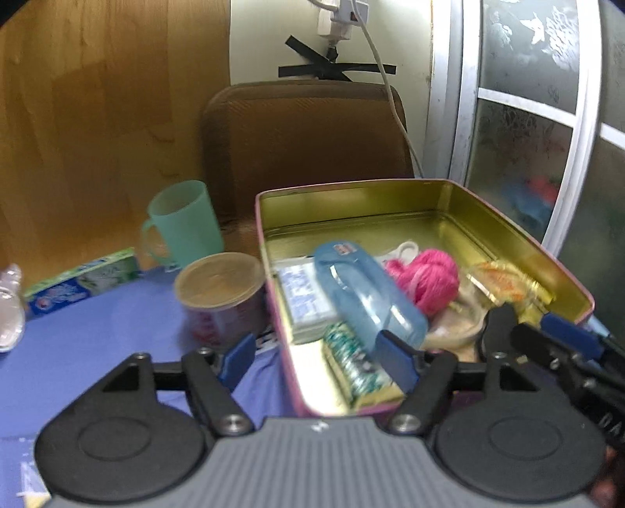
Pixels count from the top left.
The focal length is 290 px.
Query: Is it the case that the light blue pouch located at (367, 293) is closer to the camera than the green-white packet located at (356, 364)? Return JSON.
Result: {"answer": false}
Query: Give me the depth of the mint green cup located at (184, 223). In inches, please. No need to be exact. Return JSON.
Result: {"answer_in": 12}
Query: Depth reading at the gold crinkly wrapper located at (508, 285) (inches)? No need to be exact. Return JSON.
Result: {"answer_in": 11}
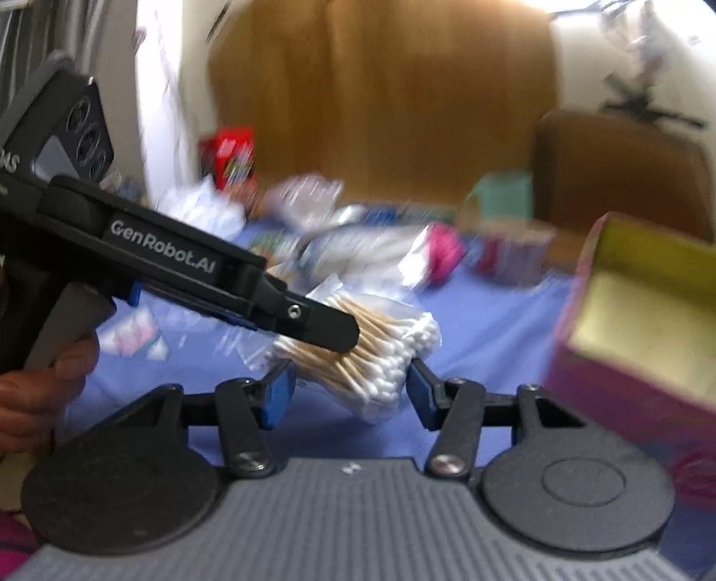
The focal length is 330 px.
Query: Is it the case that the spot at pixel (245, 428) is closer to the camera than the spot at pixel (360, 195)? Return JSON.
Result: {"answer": true}
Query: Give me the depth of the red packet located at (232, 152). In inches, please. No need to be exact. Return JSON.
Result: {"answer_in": 22}
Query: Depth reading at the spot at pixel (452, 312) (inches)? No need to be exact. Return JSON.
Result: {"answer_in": 11}
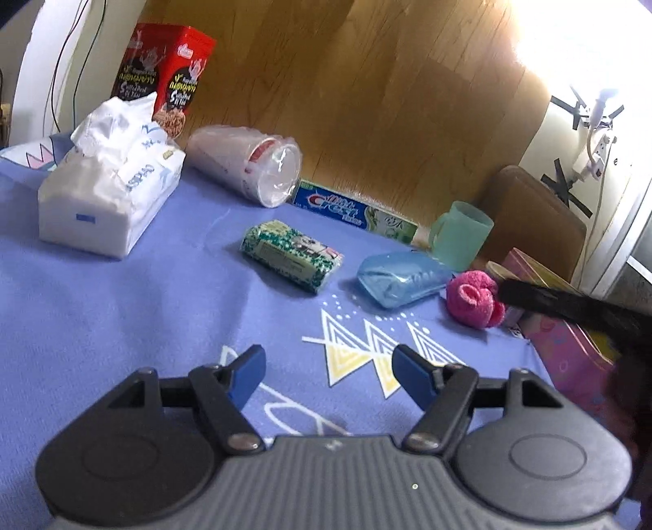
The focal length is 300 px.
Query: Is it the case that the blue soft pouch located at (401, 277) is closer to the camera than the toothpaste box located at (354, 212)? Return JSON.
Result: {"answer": true}
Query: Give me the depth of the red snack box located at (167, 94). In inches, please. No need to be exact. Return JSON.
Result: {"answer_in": 10}
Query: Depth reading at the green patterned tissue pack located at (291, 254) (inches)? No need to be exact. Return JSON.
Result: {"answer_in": 9}
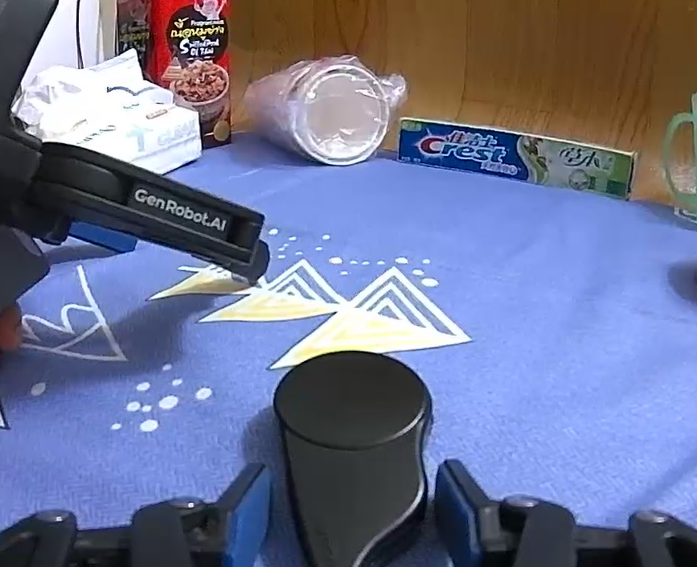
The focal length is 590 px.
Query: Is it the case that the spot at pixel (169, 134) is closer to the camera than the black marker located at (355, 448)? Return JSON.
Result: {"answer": false}
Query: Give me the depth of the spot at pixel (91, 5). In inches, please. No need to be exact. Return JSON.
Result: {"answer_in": 30}
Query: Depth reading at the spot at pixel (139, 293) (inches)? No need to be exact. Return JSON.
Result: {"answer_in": 11}
